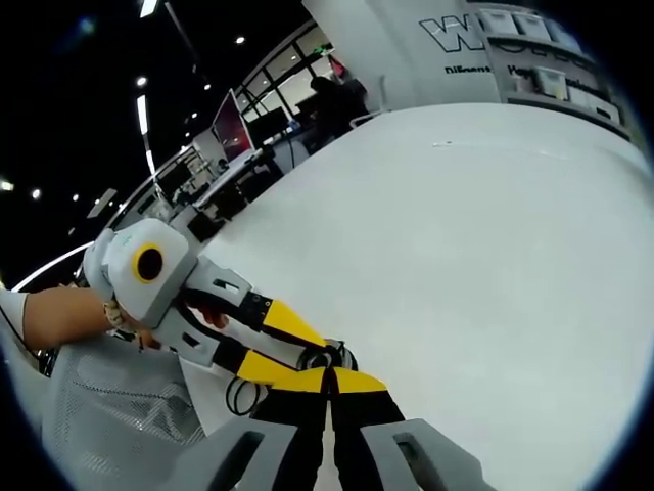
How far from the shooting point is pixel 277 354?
0.587 feet

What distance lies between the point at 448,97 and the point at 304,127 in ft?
4.46

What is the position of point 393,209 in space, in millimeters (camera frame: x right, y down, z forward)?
(80, -65, 257)

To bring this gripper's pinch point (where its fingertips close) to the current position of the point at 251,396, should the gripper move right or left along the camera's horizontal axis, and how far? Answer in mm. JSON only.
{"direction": "left", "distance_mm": 73}

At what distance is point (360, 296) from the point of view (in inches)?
7.40

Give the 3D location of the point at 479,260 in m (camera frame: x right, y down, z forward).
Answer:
(0.128, -0.001, 0.153)

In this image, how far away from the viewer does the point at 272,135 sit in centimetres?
211.8

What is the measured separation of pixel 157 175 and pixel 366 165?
18.003 ft

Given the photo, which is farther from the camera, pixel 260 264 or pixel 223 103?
pixel 223 103

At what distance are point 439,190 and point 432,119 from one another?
0.48m

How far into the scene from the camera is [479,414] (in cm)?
7.9

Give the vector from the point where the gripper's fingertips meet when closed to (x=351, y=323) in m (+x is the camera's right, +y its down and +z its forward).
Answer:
(0.014, -0.010, 0.046)

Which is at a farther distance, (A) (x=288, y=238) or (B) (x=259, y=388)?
(A) (x=288, y=238)

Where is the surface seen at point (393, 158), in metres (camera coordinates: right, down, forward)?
(0.126, -0.202, 0.377)

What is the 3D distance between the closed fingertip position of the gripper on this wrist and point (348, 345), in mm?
35

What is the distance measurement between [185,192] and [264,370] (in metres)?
3.78

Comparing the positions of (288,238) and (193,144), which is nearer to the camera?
(288,238)

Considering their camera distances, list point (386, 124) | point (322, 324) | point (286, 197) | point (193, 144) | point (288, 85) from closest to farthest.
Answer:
point (322, 324) → point (286, 197) → point (386, 124) → point (288, 85) → point (193, 144)

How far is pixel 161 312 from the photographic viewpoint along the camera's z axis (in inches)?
4.92

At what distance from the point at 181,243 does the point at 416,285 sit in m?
0.19

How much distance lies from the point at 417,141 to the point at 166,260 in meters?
0.49

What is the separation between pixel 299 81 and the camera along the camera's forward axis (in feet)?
8.17

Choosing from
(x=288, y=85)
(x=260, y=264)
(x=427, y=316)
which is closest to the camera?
(x=427, y=316)

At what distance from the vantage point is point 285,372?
122mm

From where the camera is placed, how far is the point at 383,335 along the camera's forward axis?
5.97 inches

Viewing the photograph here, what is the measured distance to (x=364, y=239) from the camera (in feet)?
0.79

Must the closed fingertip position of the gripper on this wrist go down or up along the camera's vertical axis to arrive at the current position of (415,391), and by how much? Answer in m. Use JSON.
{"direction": "down", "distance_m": 0.021}
